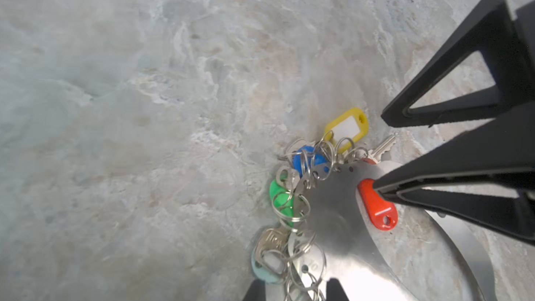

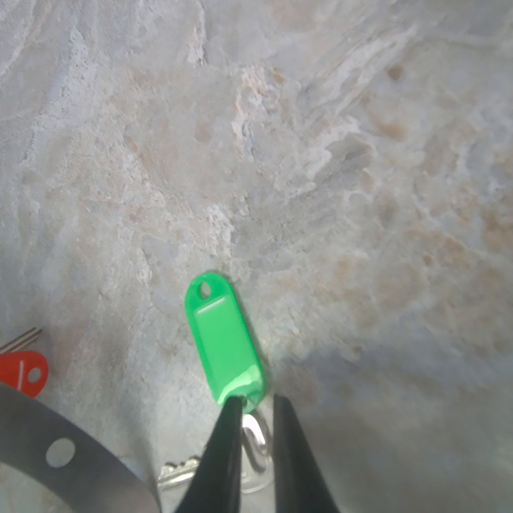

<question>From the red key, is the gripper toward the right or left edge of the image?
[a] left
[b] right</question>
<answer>[b]</answer>
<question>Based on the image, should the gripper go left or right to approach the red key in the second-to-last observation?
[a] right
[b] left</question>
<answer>[a]</answer>
